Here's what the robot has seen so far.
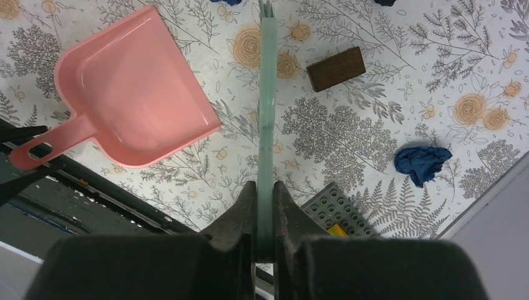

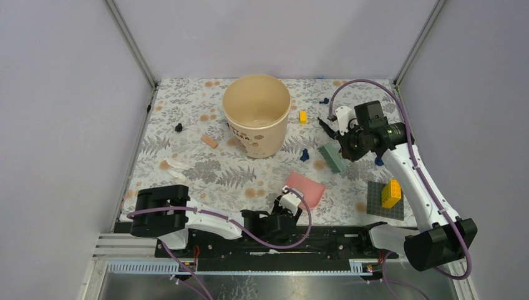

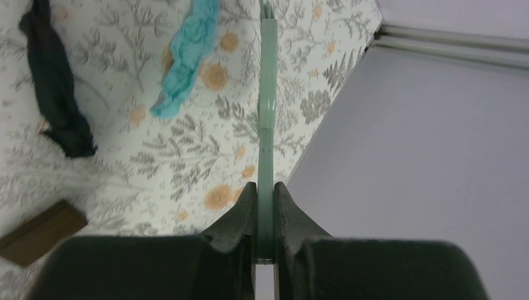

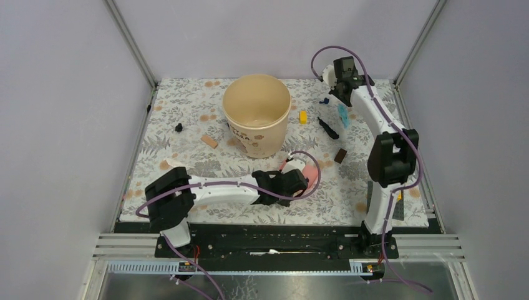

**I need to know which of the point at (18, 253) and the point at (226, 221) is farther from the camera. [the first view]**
The point at (18, 253) is further.

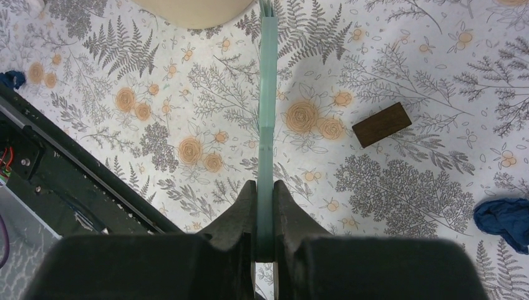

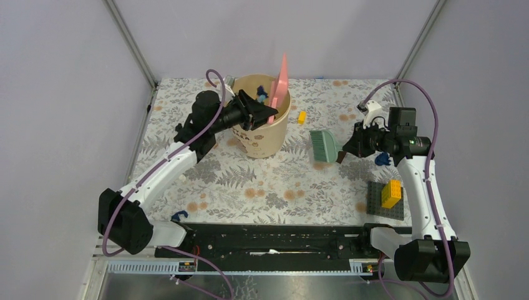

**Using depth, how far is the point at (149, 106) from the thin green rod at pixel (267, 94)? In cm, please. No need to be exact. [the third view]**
17 cm

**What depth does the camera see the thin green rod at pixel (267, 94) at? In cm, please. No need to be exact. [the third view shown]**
13 cm from the camera.

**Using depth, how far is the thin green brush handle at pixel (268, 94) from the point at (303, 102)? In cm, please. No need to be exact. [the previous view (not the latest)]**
roughly 21 cm

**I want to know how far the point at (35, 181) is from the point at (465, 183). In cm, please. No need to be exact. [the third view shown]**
roughly 47 cm

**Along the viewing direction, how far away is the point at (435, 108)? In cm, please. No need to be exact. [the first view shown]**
The camera is 33 cm from the point at (435, 108).

